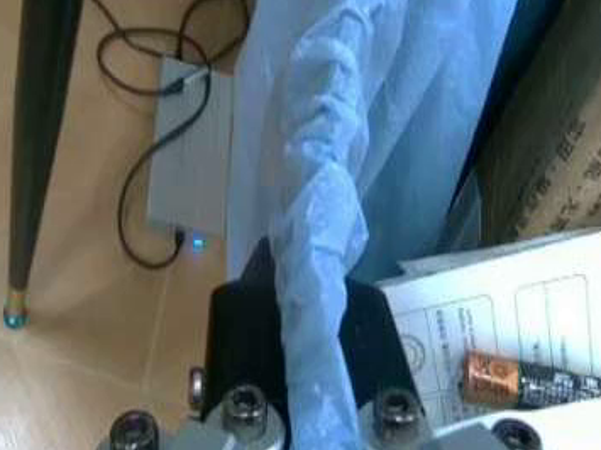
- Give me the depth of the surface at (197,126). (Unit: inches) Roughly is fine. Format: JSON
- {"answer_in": 38}
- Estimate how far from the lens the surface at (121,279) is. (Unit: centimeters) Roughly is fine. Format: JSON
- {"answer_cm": 85}
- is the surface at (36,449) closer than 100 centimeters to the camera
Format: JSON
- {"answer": true}
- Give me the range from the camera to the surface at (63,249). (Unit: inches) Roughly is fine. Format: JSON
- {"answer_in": 33}
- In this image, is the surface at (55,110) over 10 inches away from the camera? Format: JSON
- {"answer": true}
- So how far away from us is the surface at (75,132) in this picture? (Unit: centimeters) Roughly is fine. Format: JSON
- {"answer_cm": 90}
